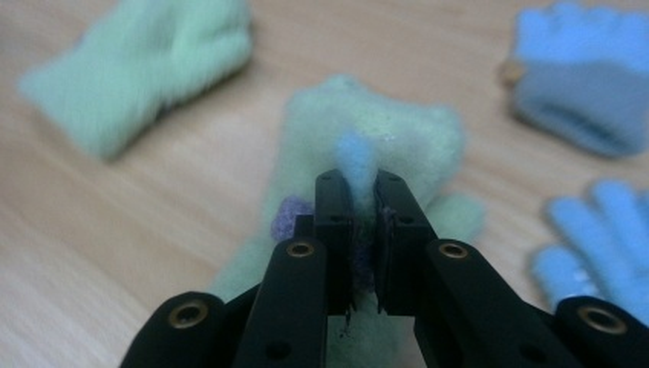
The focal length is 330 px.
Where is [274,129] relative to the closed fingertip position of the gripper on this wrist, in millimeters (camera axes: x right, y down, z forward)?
(-32, -32, 45)

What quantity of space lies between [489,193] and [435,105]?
0.054 meters

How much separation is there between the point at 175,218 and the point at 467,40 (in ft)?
0.624

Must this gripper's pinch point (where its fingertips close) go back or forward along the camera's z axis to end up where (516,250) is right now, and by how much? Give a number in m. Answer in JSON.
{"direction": "forward", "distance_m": 0.020}

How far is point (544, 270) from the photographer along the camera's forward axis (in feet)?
0.400

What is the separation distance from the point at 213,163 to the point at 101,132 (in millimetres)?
44

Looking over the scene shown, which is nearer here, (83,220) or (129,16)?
(83,220)

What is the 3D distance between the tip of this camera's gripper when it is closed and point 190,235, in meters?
0.064

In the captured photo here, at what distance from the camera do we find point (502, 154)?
157 mm

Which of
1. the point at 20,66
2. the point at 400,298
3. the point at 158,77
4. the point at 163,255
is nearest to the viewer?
the point at 400,298

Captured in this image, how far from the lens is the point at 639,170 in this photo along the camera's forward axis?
156 millimetres

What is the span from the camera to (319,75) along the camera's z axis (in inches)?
6.99

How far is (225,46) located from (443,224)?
12.2cm

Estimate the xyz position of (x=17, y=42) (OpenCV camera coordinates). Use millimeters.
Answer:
(-164, -76, 177)

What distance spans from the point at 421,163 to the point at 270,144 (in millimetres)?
77

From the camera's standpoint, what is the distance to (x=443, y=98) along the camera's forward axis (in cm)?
17.4

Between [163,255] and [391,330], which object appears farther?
[163,255]

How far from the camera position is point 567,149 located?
161mm

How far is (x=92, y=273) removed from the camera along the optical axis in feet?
0.391

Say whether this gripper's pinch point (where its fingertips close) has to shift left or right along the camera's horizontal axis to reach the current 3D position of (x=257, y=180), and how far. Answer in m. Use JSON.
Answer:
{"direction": "left", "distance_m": 0.037}

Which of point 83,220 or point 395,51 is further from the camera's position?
point 395,51

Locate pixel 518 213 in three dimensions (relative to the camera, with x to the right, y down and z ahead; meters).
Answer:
(0.083, 0.013, 0.141)

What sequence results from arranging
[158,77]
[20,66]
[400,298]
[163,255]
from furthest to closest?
[20,66]
[158,77]
[163,255]
[400,298]

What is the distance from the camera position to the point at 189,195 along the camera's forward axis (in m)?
0.137

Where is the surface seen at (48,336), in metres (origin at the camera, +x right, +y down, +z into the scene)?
(-0.090, 0.050, 0.108)

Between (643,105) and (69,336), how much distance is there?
25.8 cm

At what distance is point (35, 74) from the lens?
14.5 cm
